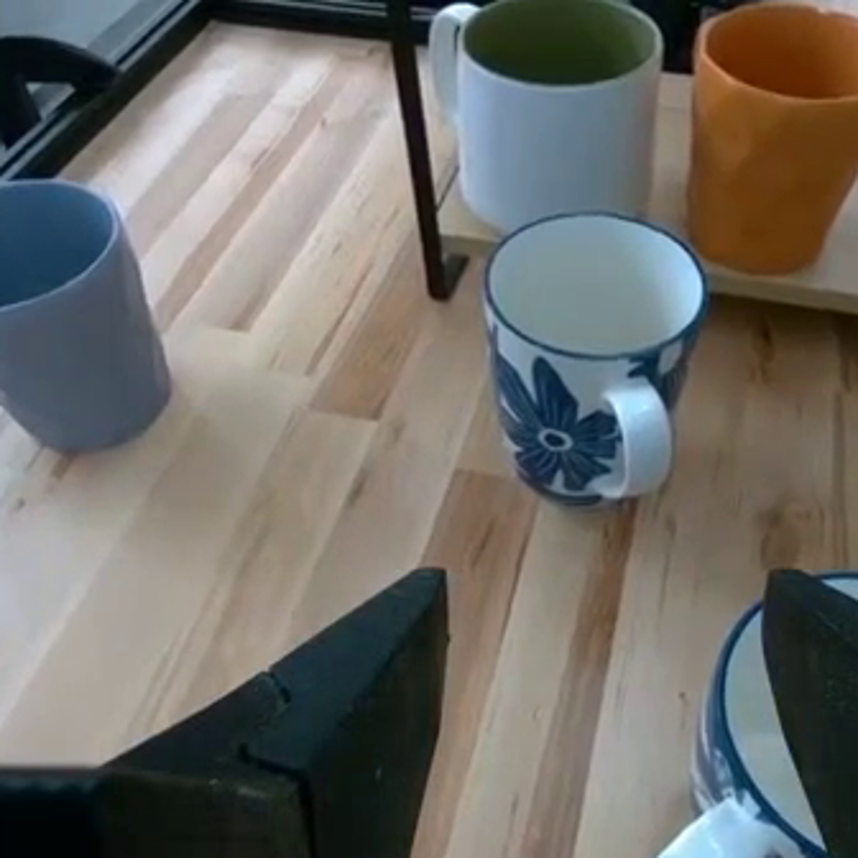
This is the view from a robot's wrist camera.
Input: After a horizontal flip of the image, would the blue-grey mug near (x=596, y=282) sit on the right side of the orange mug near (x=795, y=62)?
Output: yes
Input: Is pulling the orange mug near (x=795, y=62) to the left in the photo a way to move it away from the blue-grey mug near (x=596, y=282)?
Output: no
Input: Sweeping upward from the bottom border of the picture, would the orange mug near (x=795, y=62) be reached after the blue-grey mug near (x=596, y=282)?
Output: yes
